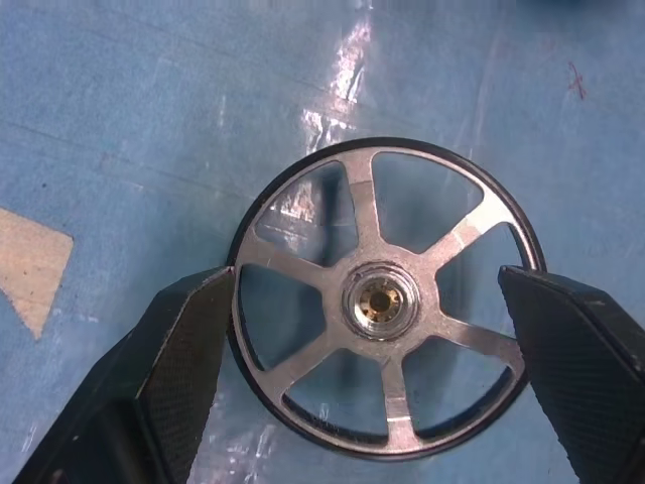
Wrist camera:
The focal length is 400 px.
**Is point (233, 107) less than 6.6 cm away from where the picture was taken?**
No.

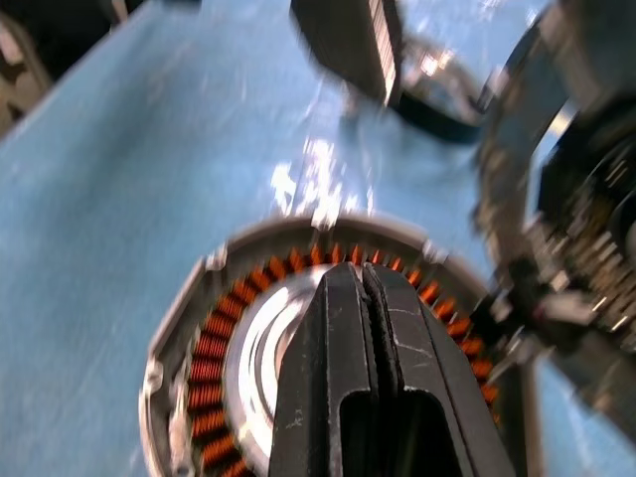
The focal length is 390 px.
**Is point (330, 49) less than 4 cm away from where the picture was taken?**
No.

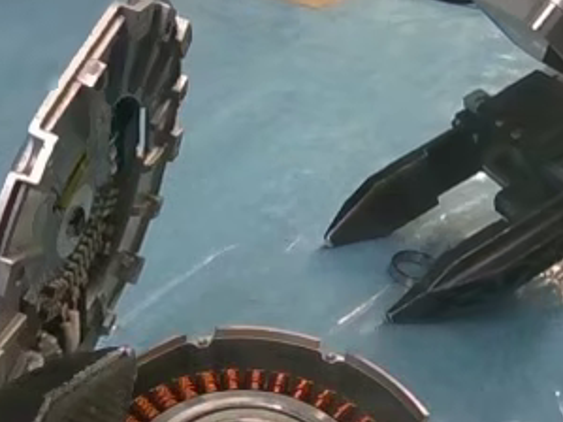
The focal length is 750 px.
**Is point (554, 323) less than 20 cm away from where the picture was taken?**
No.

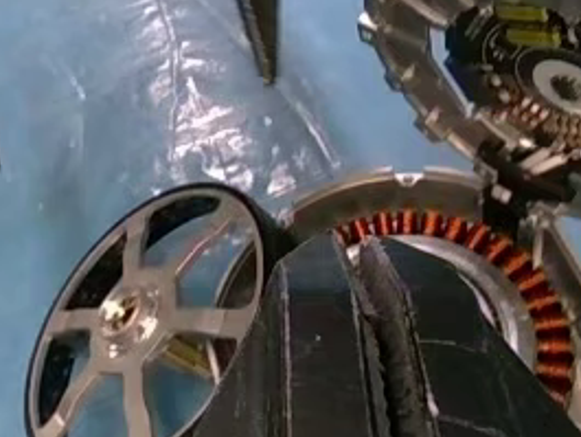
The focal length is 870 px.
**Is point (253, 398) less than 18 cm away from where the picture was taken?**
Yes.

